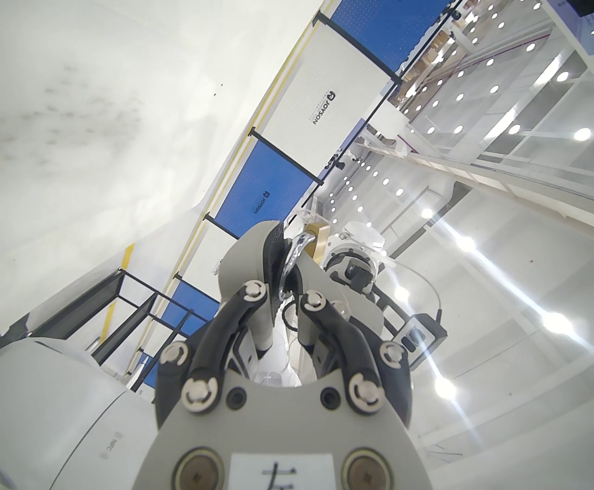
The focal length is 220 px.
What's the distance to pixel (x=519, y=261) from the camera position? Its depth is about 641.9 cm.
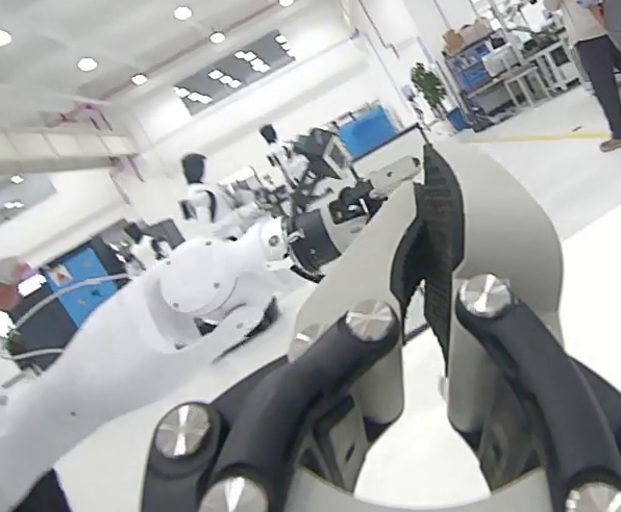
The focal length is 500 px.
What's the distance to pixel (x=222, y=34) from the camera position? Its depth is about 711.8 cm.
